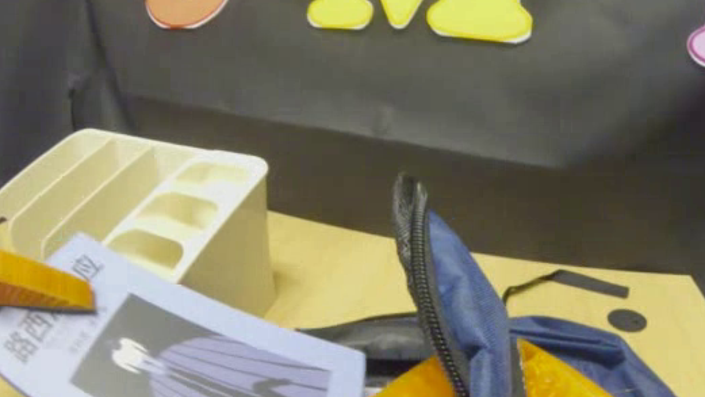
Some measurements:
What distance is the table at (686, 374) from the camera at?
35.3 centimetres
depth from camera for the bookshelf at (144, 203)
43.2 centimetres
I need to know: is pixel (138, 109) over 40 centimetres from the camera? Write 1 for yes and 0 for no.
1
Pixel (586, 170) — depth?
53.3 centimetres
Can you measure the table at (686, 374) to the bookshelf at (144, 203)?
62.3 centimetres
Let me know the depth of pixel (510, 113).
55.9 centimetres
